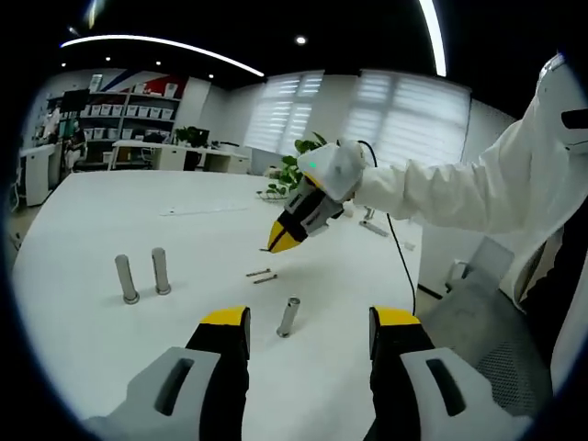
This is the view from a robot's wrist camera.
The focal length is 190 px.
If I'm looking through this camera, how far away is the spot at pixel (209, 81)? Give it in metres. Round it. 3.7 metres
Tell me by how much the spot at pixel (337, 78) is farther from the camera than the spot at pixel (469, 264). Give it in metres. Round it. 1.1 metres
How much larger is the depth of the spot at pixel (332, 114) than that of the spot at pixel (461, 152)? Give it in metres. Round it. 1.0 metres
What's the distance from my viewpoint to the spot at pixel (462, 274)? Give it in metres. Round it. 1.5 metres
The spot at pixel (368, 306) — depth? Give it in metres. Round it. 0.3 metres
